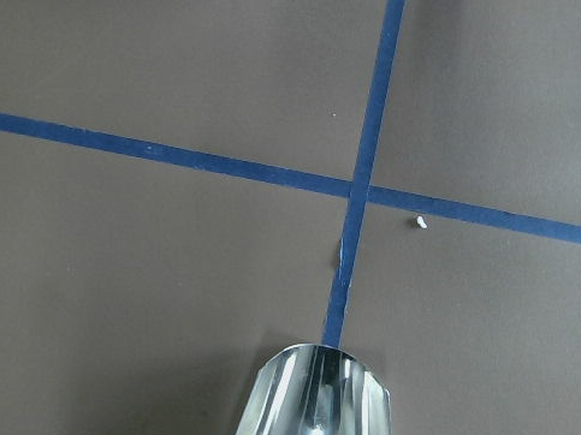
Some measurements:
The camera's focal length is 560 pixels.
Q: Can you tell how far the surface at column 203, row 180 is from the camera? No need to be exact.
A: Roughly 0.32 meters.
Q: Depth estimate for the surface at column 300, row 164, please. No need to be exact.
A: Roughly 0.32 meters.
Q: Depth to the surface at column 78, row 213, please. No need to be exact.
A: Roughly 0.32 meters.
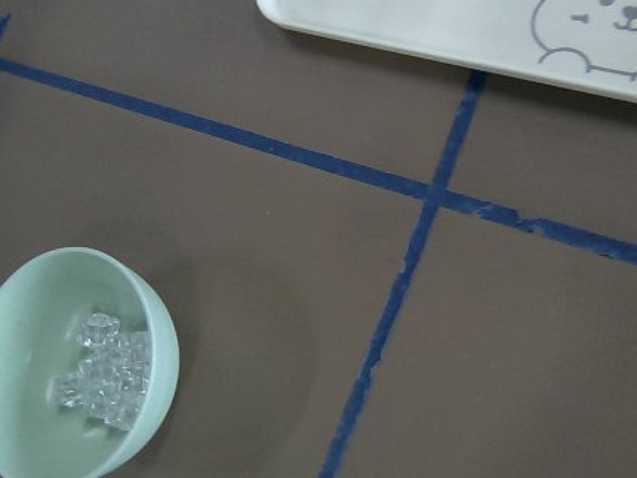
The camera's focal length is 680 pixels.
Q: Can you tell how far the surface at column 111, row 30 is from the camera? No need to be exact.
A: Roughly 0.52 meters.
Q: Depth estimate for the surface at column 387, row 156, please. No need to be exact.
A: Roughly 0.40 meters.
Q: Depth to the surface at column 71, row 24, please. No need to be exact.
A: Roughly 0.54 meters.
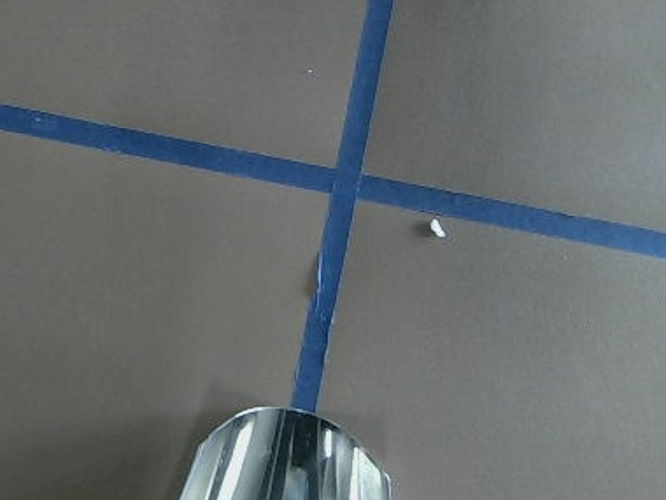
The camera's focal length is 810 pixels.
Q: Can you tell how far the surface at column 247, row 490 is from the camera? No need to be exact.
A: Roughly 0.30 meters.
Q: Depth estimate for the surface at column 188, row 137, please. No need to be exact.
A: Roughly 0.31 meters.
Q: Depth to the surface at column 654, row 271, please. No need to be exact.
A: Roughly 0.33 meters.
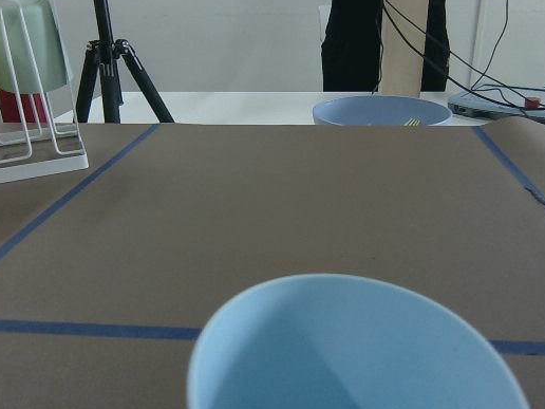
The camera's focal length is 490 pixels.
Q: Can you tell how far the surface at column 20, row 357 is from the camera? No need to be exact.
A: Roughly 0.26 meters.
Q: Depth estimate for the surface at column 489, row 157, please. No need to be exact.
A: Roughly 0.49 meters.
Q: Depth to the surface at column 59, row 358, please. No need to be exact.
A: Roughly 0.25 meters.
